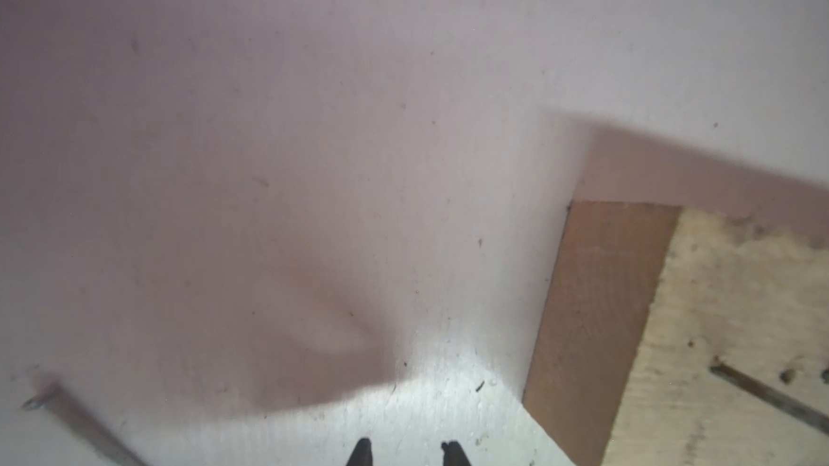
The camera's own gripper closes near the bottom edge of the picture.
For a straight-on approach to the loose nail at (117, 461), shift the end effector 3.5 in to the left and 0.2 in down.
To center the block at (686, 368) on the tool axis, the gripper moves 3.3 in to the right and 0.9 in up.
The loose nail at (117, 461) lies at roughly 3.9 in from the camera.
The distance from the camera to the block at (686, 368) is 3.7 in.
